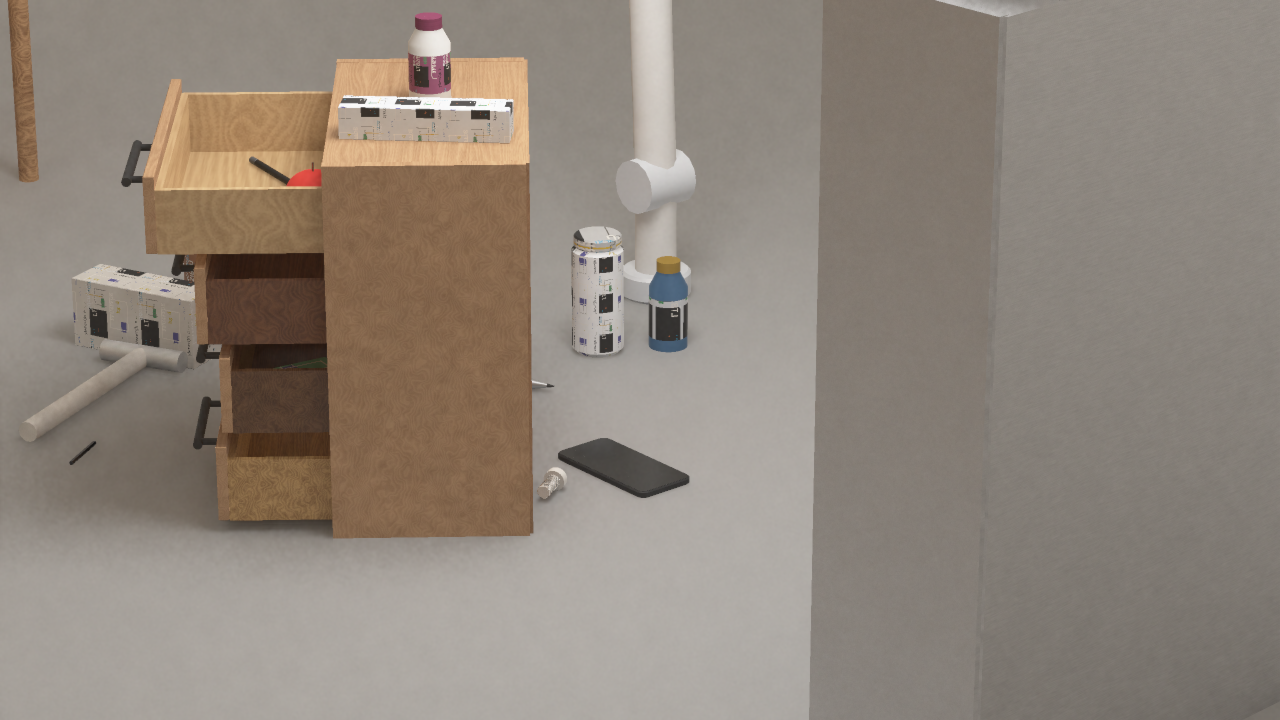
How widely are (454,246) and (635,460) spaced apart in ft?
1.416

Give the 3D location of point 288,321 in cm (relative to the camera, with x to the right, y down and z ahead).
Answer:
(-38.0, -4.2, 395.8)

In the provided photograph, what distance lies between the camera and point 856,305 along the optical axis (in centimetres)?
328.6

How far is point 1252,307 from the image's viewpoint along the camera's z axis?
3.441 m

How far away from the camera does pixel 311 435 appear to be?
426.3cm

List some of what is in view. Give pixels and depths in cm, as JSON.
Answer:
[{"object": "hammer", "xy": [103, 382], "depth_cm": 440.8}, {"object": "bolt", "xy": [552, 482], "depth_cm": 413.0}]

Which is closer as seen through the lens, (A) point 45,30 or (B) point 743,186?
(B) point 743,186

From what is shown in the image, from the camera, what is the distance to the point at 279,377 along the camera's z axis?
398.1 cm

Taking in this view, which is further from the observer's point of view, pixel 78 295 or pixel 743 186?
pixel 743 186

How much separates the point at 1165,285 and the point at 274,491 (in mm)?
1143

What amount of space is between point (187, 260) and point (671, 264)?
0.617 metres

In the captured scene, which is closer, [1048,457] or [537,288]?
[1048,457]

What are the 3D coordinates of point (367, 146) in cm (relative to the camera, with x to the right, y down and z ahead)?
(-29.4, -23.0, 393.9)

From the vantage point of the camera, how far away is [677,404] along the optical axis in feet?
14.429

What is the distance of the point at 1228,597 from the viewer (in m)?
3.544

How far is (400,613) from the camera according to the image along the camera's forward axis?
3848mm

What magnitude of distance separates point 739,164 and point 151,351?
1101 millimetres

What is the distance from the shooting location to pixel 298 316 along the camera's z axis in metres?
3.957
